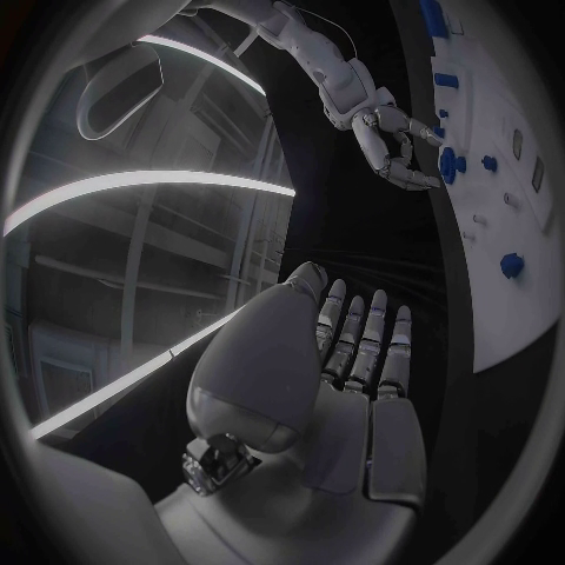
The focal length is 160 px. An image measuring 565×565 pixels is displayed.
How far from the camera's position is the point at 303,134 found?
1.053m

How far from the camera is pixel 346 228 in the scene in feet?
3.983

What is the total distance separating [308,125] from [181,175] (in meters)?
1.103

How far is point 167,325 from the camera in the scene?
1.858 m

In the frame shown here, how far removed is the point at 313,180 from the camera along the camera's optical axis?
1.228m

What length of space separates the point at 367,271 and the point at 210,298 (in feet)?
6.484

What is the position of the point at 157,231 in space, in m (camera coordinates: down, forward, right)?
(-0.488, 1.518, -1.520)

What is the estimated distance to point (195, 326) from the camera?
204.5 cm

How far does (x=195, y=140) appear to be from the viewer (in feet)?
5.292

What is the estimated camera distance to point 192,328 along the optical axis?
6.644 feet

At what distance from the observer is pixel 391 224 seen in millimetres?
937

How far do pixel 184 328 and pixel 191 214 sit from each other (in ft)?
4.284

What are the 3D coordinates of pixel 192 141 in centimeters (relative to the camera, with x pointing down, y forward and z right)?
(-146.3, 157.7, -119.9)

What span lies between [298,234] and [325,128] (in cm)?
81.9

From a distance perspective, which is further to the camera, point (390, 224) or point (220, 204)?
point (220, 204)

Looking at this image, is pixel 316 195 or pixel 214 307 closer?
pixel 316 195

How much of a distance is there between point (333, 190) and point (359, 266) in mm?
516

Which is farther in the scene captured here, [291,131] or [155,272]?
[155,272]

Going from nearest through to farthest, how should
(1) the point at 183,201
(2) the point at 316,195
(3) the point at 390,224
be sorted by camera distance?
(3) the point at 390,224, (2) the point at 316,195, (1) the point at 183,201

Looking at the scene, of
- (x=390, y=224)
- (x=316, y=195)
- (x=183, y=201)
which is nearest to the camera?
(x=390, y=224)

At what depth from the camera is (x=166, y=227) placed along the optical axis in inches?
64.09

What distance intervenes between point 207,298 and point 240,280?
1.715ft

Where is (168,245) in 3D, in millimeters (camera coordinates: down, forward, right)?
(-367, 1660, -1432)
